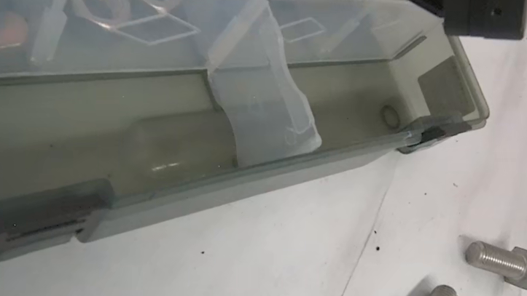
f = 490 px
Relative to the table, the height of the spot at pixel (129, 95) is 0.000 meters.
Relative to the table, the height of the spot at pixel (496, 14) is 0.119 meters.
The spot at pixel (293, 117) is 0.051 meters above the table.
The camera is 0.189 meters above the table.
